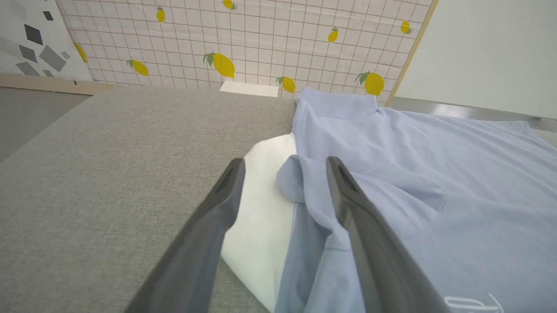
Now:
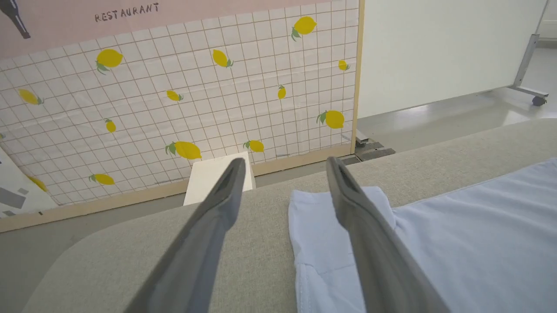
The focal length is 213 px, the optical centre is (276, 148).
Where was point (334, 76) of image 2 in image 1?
[392, 36]
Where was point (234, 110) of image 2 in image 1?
[280, 39]
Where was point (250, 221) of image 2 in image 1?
[276, 111]
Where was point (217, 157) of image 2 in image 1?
[248, 83]
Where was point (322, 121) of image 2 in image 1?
[361, 81]
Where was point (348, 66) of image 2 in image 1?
[410, 30]
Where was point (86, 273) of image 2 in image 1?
[122, 106]
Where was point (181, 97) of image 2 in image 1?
[234, 6]
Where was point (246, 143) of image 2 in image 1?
[280, 78]
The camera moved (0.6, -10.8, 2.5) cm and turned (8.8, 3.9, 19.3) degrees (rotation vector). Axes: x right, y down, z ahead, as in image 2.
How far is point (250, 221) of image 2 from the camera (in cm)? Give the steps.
In image 1: (276, 111)
Lens distortion: small
Without the rotation = (276, 111) rotated by (-8.8, -3.9, -19.3) degrees = (255, 148)
Parallax in y = 148 - 221 = -73 px
Pixels from centre = 148 - 148 = 0 px
Depth = (focal length × move down - pixels from centre × move ahead) / parallax = (213 × (-10.8) - 0 × 2.5) / (-73) = (-2300.4 - 0) / (-73) = -2300.4 / (-73) = 31.5 cm
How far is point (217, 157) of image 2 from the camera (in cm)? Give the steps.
In image 1: (248, 83)
Lens distortion: small
Without the rotation = (248, 83) rotated by (-8.8, -3.9, -19.3) degrees = (220, 131)
Parallax in y = 131 - 157 = -26 px
Pixels from centre = 131 - 148 = -17 px
Depth = (focal length × move down - pixels from centre × move ahead) / parallax = (213 × (-10.8) - (-17) × 2.5) / (-26) = (-2300.4 - (-42.5)) / (-26) = -2257.9 / (-26) = 86.8 cm
